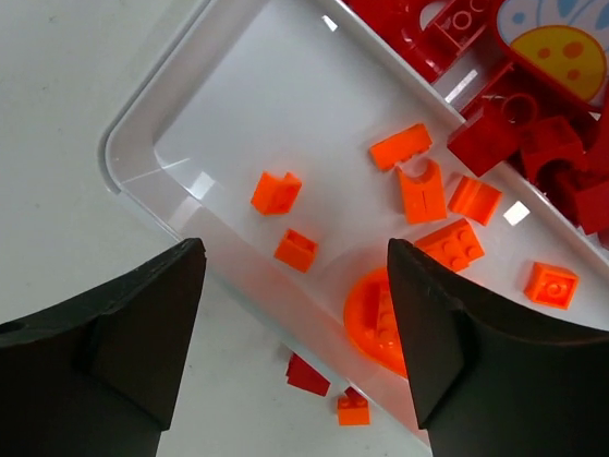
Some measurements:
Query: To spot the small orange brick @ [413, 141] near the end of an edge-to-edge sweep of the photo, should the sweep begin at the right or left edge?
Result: left
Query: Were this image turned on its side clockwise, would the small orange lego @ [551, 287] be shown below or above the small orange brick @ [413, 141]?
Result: below
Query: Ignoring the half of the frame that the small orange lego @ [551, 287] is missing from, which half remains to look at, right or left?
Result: right
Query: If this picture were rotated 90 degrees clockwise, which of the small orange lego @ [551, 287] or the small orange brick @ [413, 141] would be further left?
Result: the small orange lego
